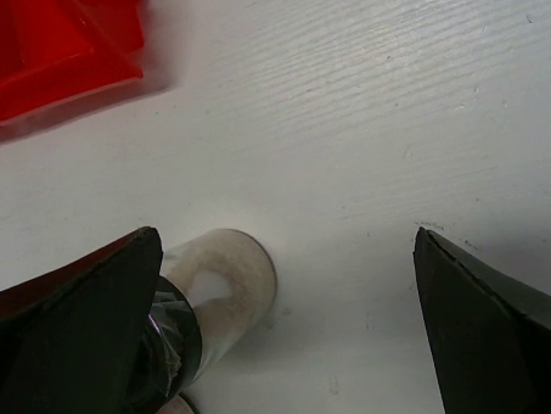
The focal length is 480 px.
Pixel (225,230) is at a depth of 29.5 cm.
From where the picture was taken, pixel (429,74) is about 23.9 cm away.
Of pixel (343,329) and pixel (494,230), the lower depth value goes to pixel (494,230).
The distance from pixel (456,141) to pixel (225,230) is 14.4 cm.
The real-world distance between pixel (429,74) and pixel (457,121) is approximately 2.8 cm.
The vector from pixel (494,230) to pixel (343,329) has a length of 10.3 cm.
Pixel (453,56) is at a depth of 23.3 cm.
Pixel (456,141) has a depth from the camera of 23.9 cm.
